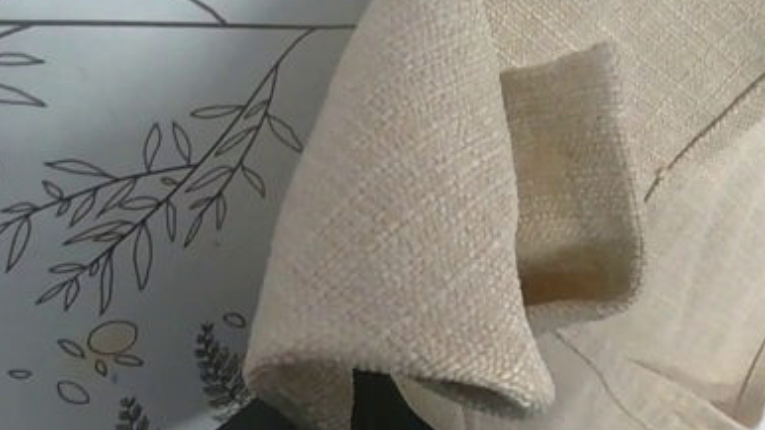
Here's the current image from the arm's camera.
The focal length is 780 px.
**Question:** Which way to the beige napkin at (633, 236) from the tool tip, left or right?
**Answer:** right

